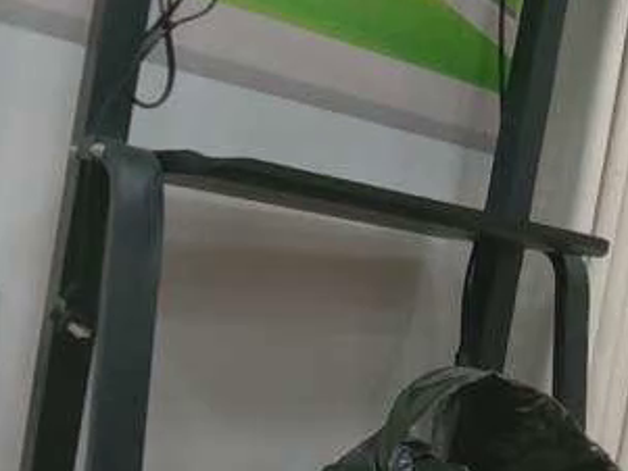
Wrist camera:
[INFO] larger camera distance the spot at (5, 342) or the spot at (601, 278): The spot at (601, 278).
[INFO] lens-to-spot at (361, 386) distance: 1.084 meters.
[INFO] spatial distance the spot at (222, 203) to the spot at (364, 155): 0.203 meters.
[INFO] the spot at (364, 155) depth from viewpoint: 1.056 meters.
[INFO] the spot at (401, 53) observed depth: 1.071 meters.
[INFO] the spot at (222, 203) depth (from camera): 0.966 meters.
